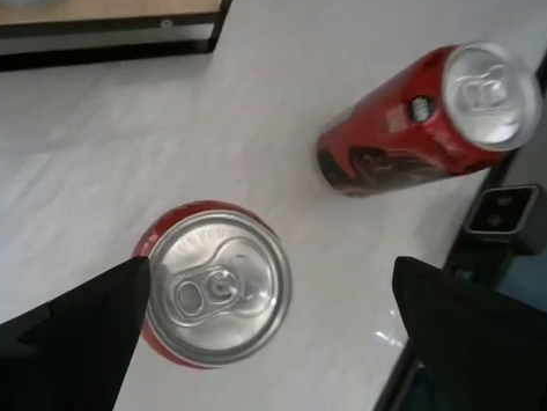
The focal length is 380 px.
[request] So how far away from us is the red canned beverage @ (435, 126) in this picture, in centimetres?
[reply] Estimated at 17.0 centimetres.
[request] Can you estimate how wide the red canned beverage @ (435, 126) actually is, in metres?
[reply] It measures about 0.059 metres.
